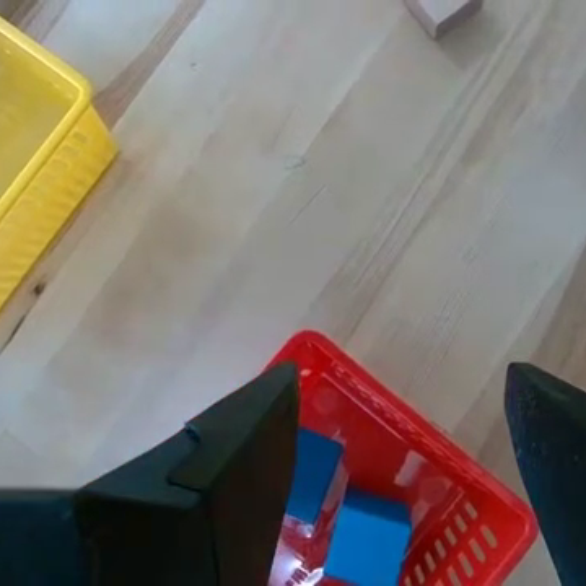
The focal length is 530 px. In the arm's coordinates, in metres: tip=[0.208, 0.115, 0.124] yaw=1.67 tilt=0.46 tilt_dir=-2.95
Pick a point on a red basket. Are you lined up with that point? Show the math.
Red basket: at (474, 534)
Going straight down, the gripper lands at: (400, 369)
Error right in the picture ≈ 0.029 m
Error up in the picture ≈ -0.066 m
Picture right, in the arm's axes = (cos(yaw), sin(yaw)) = (cos(1.67), sin(1.67)) = (-0.099, 0.995)
Picture up, in the arm's axes = (-sin(yaw), cos(yaw)) = (-0.995, -0.099)
Move = error right · picture right + error up · picture up = 0.029 · (-0.099, 0.995) + (-0.066) · (-0.995, -0.099) = (0.063, 0.035) m
New position = tip + move = (0.208, 0.115) + (0.063, 0.035) = (0.271, 0.150) m
Length of the move = √(0.063² + 0.035²) = 0.072 m
Lined up (within 0.02 m)? 0.072 ≥ 0.02, so no
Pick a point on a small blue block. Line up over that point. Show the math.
Small blue block: at (371, 528)
Going straight down, the gripper lands at: (400, 369)
Error right in the picture ≈ -0.013 m
Error up in the picture ≈ -0.064 m
Picture right, in the arm's axes = (cos(yaw), sin(yaw)) = (cos(1.67), sin(1.67)) = (-0.099, 0.995)
Picture up, in the arm's axes = (-sin(yaw), cos(yaw)) = (-0.995, -0.099)
Move = error right · picture right + error up · picture up = -0.013 · (-0.099, 0.995) + (-0.064) · (-0.995, -0.099) = (0.065, -0.007) m
New position = tip + move = (0.208, 0.115) + (0.065, -0.007) = (0.273, 0.108) m
Length of the move = √(0.065² + (-0.007)²) = 0.065 m
Lined up to begin with (within 0.02 m)? 0.065 ≥ 0.02, so no
